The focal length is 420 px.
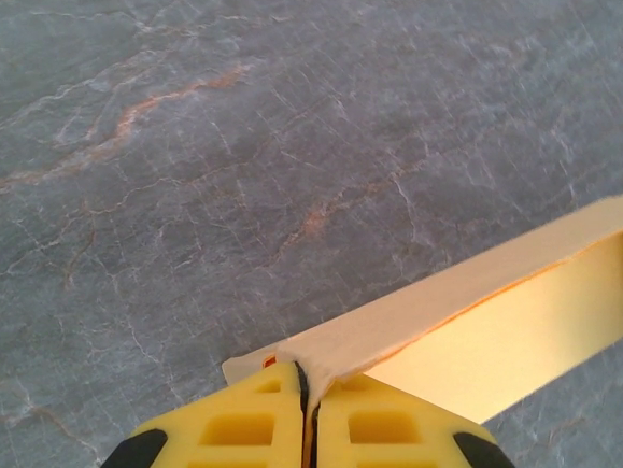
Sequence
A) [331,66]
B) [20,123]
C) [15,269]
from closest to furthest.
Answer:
[15,269]
[20,123]
[331,66]

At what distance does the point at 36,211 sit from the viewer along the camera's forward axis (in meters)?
0.20

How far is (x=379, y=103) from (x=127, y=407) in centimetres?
22.4

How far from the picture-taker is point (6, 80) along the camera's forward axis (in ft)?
0.69

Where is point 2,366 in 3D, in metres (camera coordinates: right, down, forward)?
(-0.129, 0.055, 0.174)

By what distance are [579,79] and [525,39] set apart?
0.06 metres

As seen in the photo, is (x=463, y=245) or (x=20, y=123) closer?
(x=20, y=123)

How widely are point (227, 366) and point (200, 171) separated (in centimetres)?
10.2

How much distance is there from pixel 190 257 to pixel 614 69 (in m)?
0.39

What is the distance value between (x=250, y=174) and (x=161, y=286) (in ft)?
0.25

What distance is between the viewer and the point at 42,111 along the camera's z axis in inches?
8.32

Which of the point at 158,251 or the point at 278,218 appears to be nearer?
the point at 158,251

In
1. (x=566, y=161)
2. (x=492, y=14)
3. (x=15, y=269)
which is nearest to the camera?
(x=15, y=269)

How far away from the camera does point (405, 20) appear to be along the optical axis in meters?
0.31

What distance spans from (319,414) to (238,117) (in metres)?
0.20

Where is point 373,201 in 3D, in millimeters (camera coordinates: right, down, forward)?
(37, -19, 251)

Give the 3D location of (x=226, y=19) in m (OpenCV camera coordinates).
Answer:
(-0.054, -0.135, 0.263)

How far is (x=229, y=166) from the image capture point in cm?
23.2

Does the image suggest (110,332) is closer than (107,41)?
Yes

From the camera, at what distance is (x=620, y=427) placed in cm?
25.1

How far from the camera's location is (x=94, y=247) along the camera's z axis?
0.20 meters

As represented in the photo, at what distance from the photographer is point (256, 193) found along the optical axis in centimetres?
23.1

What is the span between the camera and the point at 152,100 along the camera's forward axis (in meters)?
0.23
